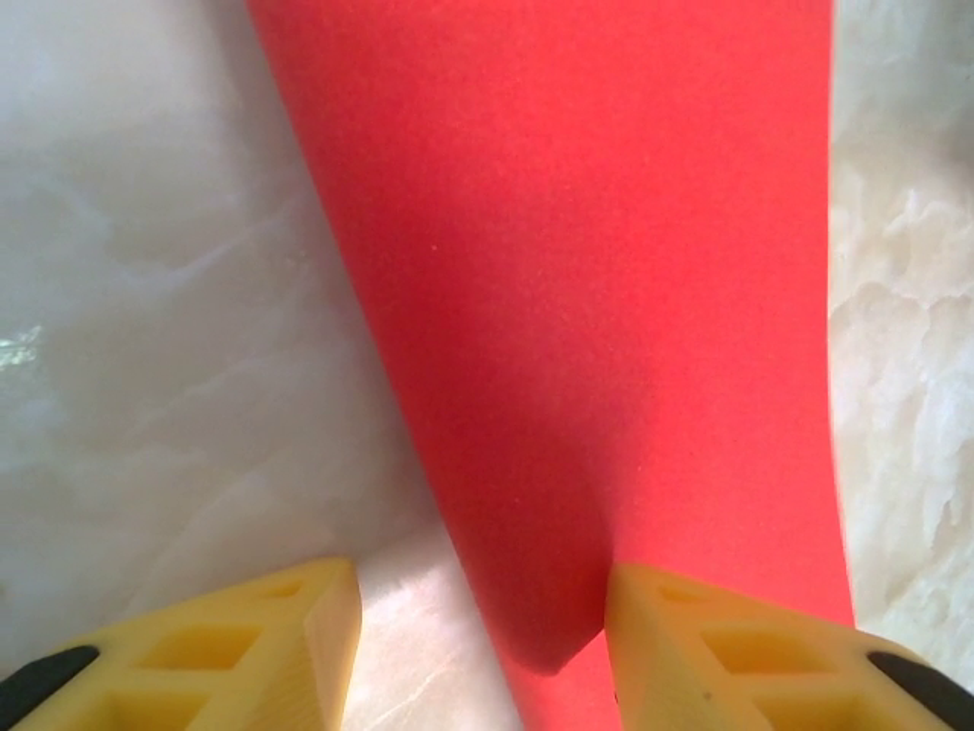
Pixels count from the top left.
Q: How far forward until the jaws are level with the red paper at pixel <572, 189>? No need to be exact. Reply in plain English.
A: The approach-axis offset between the TCP and the red paper at pixel <572, 189> is 3 centimetres.
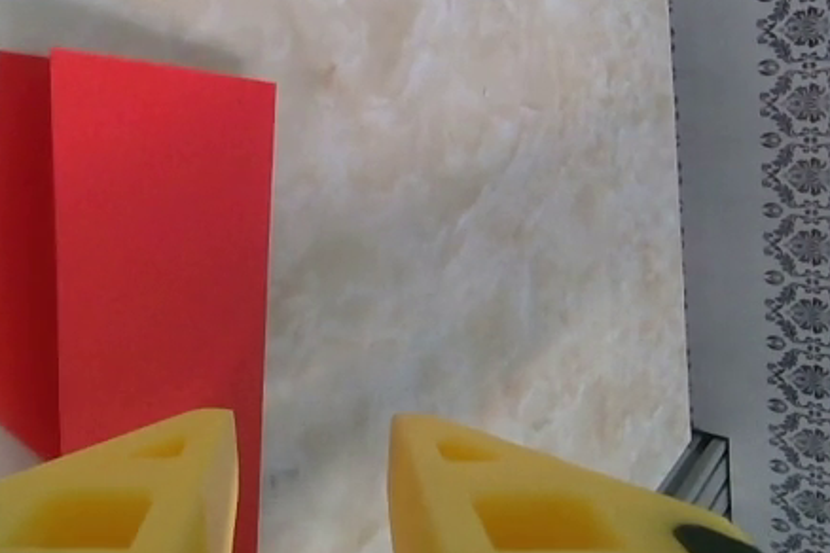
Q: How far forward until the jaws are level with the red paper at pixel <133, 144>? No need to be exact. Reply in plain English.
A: The approach-axis offset between the TCP and the red paper at pixel <133, 144> is 9 centimetres.
